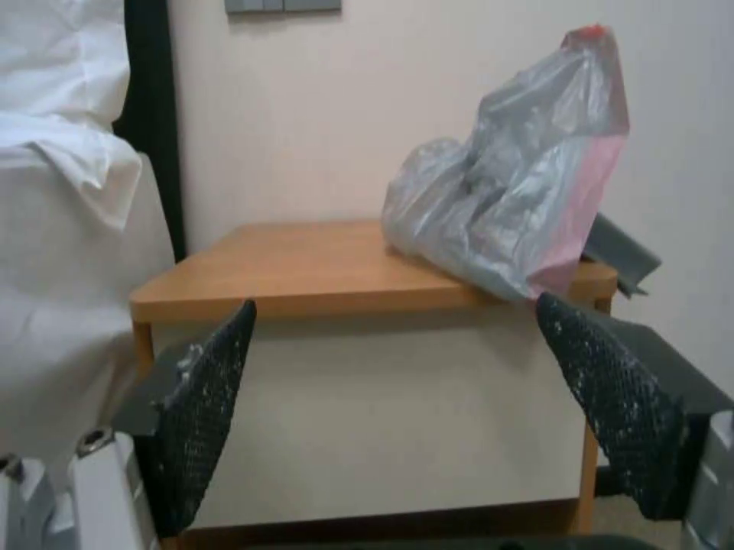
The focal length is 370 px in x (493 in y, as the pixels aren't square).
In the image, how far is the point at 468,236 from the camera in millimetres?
285

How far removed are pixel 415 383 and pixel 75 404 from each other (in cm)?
28.9

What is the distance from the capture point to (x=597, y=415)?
0.101 m

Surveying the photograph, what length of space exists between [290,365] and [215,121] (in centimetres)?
39.0

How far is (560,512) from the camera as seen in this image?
14.54 inches

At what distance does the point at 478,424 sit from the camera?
32.9cm

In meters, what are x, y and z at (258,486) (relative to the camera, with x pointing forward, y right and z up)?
(0.328, -0.095, -0.136)

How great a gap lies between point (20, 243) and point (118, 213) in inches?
3.83

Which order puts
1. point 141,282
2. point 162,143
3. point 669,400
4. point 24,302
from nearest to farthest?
point 669,400 → point 24,302 → point 141,282 → point 162,143

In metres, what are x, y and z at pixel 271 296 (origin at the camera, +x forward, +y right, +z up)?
(0.281, -0.072, -0.008)

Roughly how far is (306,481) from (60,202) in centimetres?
28.4

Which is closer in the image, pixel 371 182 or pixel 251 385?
pixel 251 385

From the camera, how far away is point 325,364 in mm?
311

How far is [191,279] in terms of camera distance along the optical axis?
0.333m

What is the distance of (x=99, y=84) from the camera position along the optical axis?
16.30 inches

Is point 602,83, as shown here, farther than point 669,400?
Yes

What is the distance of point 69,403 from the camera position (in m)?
0.306

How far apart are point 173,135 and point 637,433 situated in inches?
24.10

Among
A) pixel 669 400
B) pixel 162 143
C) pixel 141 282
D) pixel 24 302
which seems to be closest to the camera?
pixel 669 400

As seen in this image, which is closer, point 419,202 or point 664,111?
point 419,202

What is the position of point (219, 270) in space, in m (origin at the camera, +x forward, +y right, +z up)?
(0.352, -0.139, 0.007)

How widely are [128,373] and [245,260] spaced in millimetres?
151

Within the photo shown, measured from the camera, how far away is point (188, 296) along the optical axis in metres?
0.287
